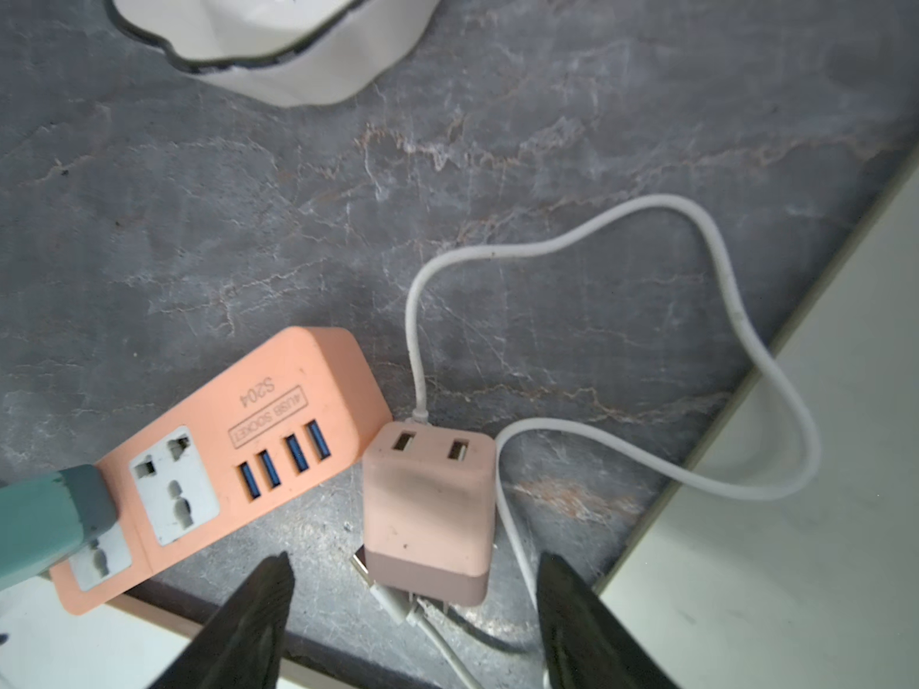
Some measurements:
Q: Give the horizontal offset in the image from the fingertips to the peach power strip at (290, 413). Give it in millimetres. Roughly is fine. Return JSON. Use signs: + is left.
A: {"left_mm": 43}
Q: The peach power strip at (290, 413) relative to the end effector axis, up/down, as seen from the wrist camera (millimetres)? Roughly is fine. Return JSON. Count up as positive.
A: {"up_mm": 9}
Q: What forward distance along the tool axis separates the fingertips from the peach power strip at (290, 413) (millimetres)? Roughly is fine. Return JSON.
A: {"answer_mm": 49}
